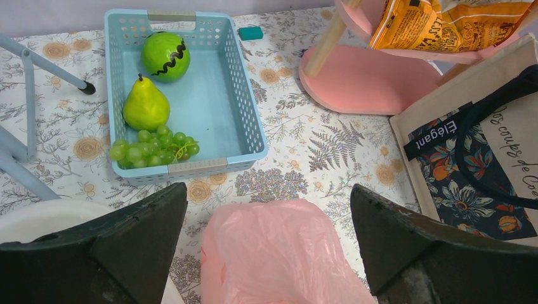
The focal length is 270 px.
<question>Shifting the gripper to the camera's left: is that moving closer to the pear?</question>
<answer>Yes.</answer>
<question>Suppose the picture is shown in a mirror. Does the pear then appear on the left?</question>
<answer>No.</answer>
